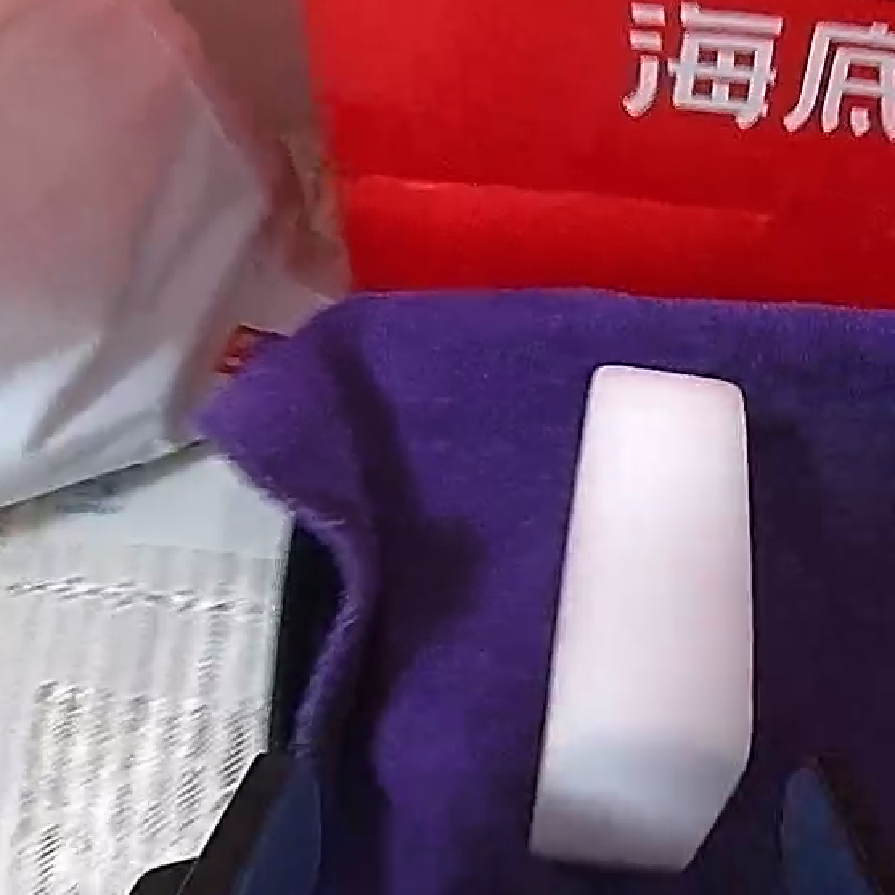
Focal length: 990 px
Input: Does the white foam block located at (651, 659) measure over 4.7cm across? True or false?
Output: False.
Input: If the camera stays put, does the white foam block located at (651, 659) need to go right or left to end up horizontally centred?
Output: left
